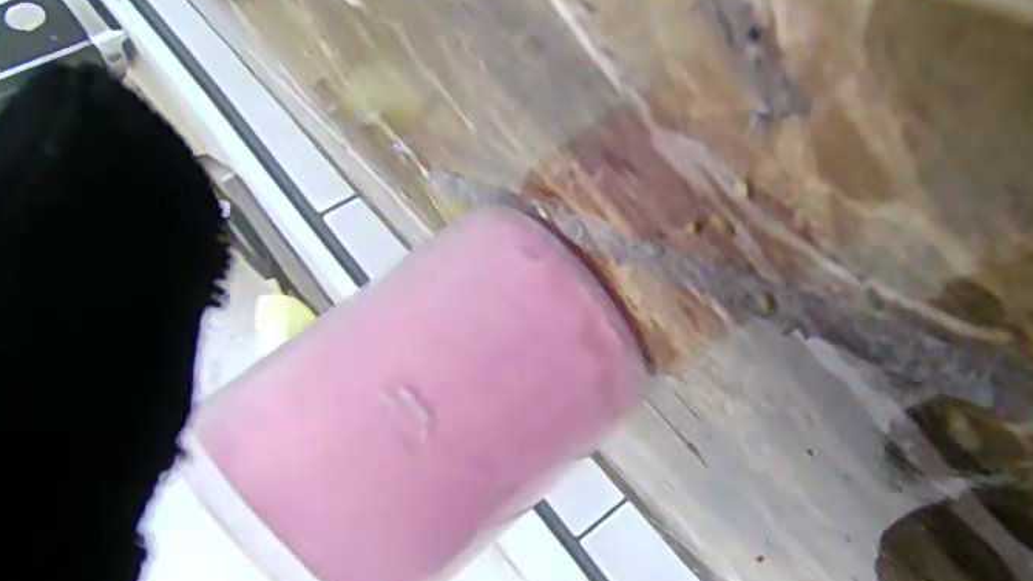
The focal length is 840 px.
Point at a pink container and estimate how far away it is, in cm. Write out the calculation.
Position in the image: (388, 438)
Edge pixels: (258, 563), (574, 254)
Size in pixels = √((574 − 258)² + (563 − 254)²) = 442 px
True size ≈ 8.3 cm
Depth = focal length × true size / size in pixels = 840 × 8.3 / 442 = 15.8 cm
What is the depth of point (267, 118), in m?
0.49
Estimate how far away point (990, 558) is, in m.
0.12
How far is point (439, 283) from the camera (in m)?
0.17
